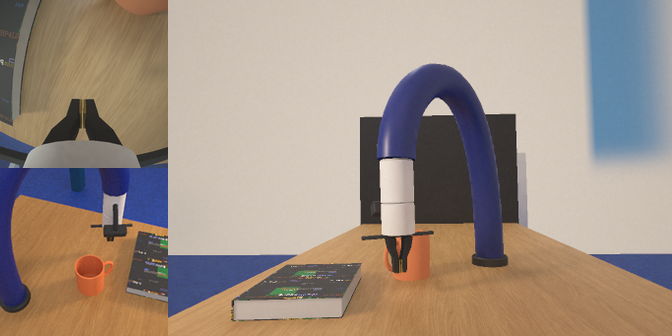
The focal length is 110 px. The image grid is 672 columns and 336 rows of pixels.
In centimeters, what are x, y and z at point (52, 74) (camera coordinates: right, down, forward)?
(-4.2, -1.2, 14.5)

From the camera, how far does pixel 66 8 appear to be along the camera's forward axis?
0.114m

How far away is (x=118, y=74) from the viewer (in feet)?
0.482

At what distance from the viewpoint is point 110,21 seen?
4.78 inches

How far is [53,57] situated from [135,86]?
121 mm

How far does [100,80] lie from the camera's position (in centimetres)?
15.0

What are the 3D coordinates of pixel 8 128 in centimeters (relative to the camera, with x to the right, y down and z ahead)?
(-15.2, 9.0, 18.3)

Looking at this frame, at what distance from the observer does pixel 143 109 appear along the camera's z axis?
171 millimetres

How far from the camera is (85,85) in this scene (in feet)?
0.497

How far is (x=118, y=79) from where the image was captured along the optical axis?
15.0 centimetres

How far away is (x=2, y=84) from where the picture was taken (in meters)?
0.115

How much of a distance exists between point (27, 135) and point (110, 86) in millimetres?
182

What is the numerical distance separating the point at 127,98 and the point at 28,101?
5.99 inches

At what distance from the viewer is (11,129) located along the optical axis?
184 millimetres

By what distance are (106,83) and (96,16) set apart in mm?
89

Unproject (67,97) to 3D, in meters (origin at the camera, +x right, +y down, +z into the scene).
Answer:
(-0.024, 0.018, 0.158)
